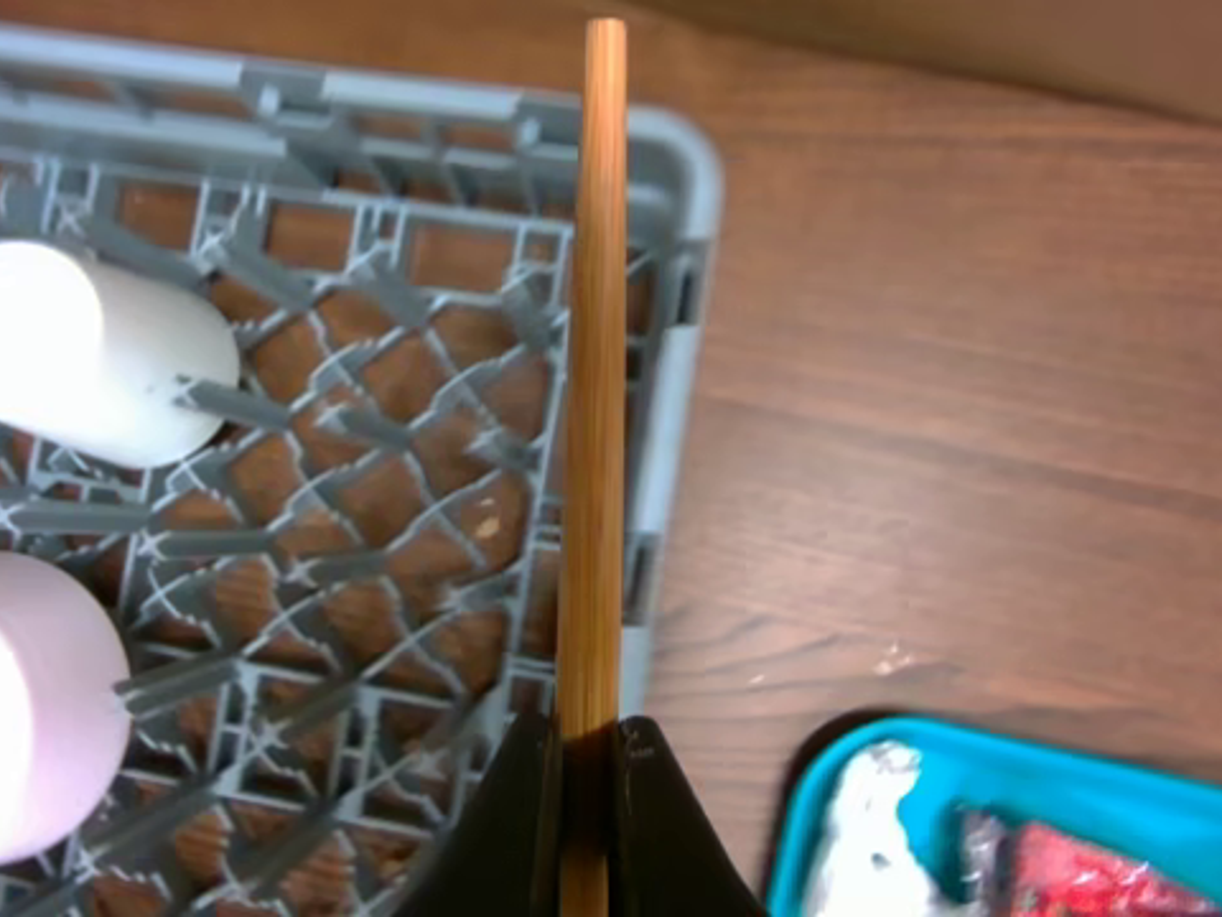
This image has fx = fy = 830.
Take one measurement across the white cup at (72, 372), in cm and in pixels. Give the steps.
Real span ≈ 6.3 cm
Opposite edges: (50, 439), (108, 265)
Apparent span = √((108 − 50)² + (439 − 265)²) = 183 px
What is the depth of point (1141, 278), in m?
0.36
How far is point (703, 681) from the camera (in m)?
0.35
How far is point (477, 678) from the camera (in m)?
0.34
